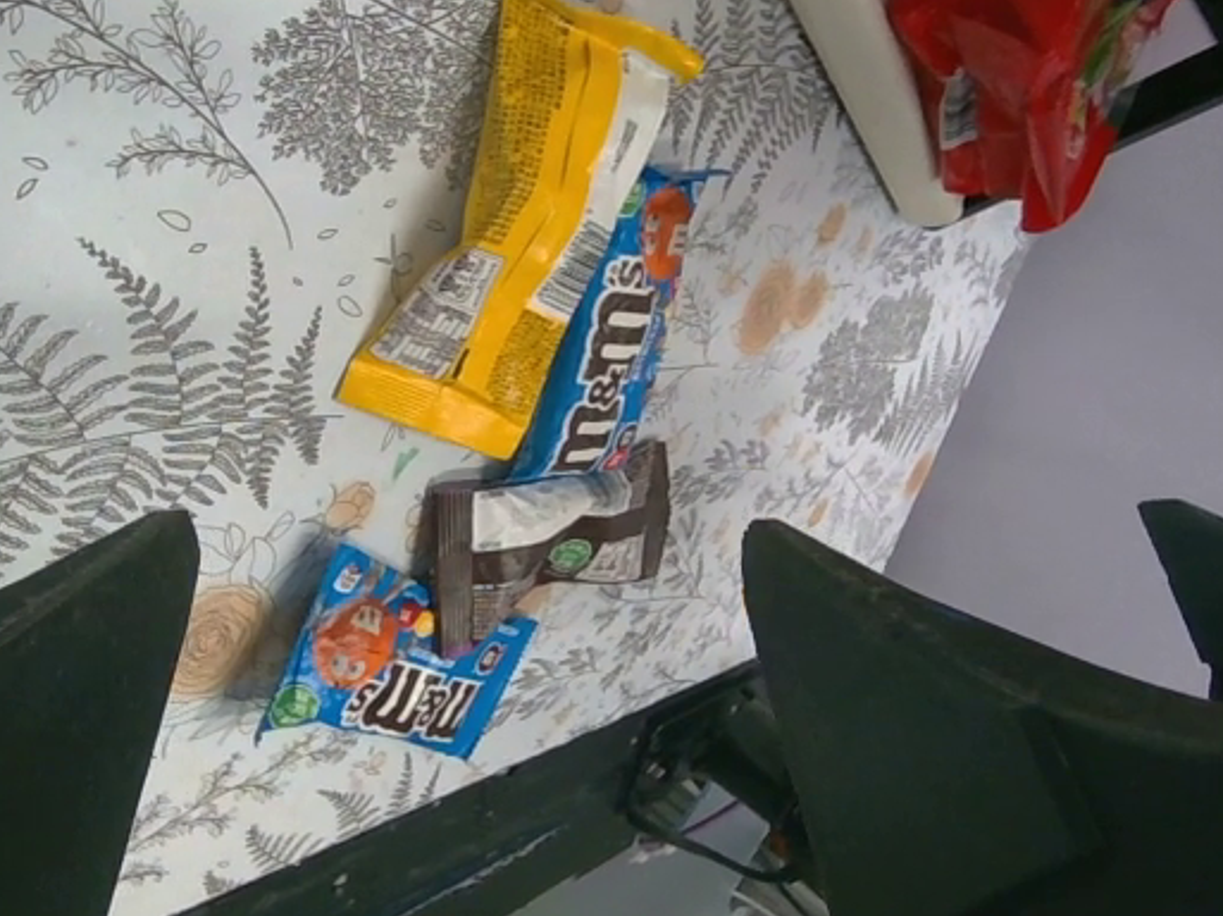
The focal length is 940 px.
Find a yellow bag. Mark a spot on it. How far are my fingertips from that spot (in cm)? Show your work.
Where the fingertips would meet: pixel (466, 534), depth ≈ 14.9 cm
Yellow bag: pixel (454, 366), depth ≈ 27.7 cm
Ahead = object depth - fingertip depth = 27.7 - 14.9 = 12.8 cm
Right of the fingertips ≈ -0.5 cm
Down from the fingertips ≈ -3.4 cm
Total distance = √(ahead² + right² + down²) = √(12.8² + (-0.5)² + (-3.4)²) = 13.3 cm
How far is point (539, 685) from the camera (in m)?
0.434
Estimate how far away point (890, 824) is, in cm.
9.6
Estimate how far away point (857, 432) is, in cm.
58.7
